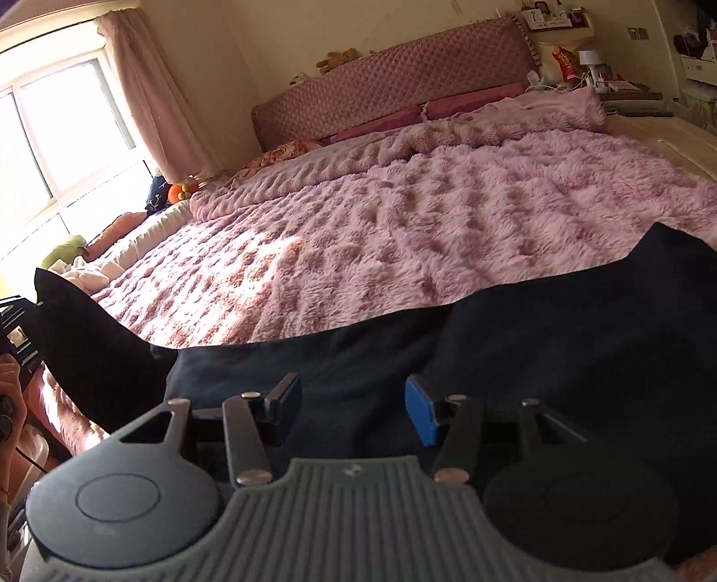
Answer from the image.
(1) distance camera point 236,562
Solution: 0.03 m
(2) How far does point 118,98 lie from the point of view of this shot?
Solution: 1.84 m
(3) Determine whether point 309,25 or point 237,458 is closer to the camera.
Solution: point 237,458
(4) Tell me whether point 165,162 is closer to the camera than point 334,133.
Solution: yes
